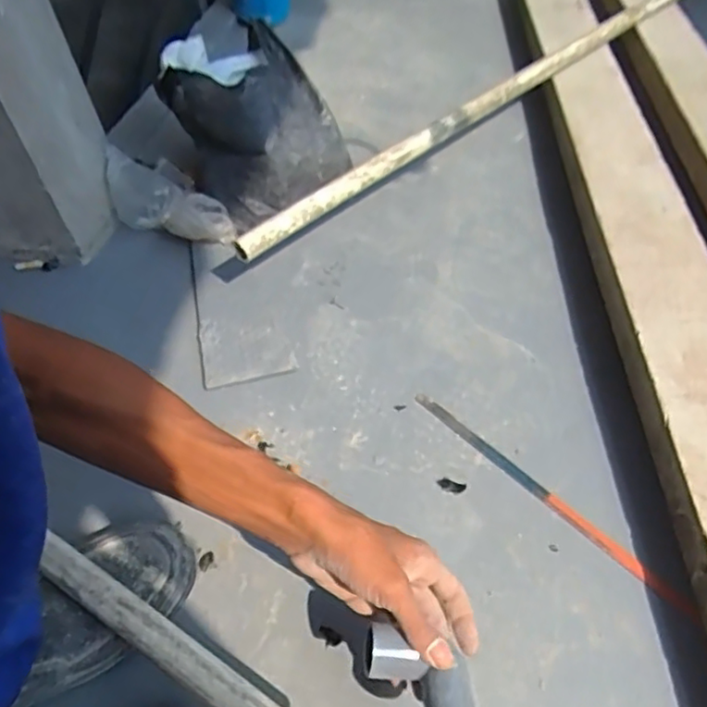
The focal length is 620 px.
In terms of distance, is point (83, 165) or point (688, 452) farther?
point (83, 165)

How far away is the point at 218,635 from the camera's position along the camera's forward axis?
492 millimetres

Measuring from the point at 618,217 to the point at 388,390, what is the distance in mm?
327

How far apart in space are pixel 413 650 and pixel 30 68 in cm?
64.6

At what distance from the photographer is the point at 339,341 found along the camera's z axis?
676 millimetres

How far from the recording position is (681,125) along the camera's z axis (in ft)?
2.521

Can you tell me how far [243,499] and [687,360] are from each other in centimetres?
41.2

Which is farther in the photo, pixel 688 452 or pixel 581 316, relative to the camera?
pixel 581 316

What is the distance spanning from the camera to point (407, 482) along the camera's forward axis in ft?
1.856

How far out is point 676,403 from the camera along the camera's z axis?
532 mm

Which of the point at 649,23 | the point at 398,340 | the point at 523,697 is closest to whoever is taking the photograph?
the point at 523,697

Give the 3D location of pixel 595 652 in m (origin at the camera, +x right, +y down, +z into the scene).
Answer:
(0.182, 0.225, 0.466)

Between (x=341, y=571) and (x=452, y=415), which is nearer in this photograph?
(x=341, y=571)

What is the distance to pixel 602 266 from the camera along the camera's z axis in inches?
26.41

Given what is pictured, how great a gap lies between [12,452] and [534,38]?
966 mm

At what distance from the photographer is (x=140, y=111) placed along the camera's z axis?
3.279 feet

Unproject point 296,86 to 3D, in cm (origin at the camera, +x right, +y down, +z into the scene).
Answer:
(-7.1, -33.2, 77.0)

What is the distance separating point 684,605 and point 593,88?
2.247 ft

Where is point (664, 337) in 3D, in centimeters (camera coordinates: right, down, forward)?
(28.6, -1.5, 56.9)

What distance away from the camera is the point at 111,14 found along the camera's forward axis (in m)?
1.346

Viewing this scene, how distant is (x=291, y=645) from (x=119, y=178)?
1.910 ft

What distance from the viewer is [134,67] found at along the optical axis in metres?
1.414

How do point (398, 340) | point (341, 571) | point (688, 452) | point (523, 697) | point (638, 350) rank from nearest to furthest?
point (341, 571), point (523, 697), point (688, 452), point (638, 350), point (398, 340)
